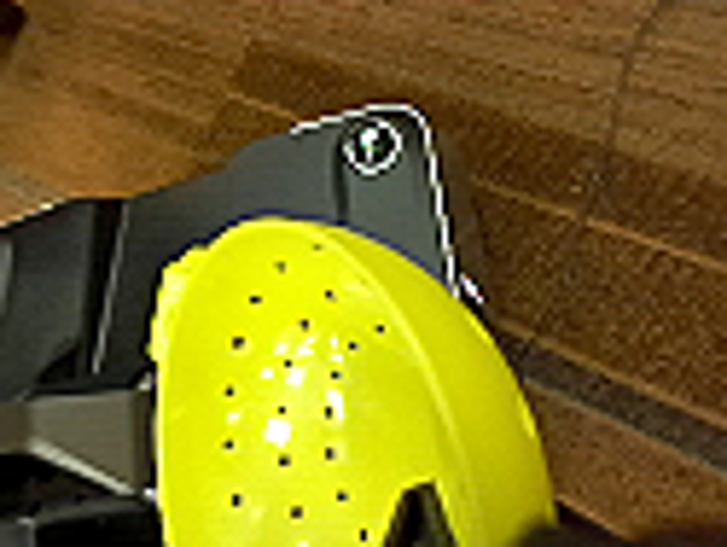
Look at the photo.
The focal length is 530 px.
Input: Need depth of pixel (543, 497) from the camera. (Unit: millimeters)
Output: The depth is 133 mm.
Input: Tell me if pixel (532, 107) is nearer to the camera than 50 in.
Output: Yes
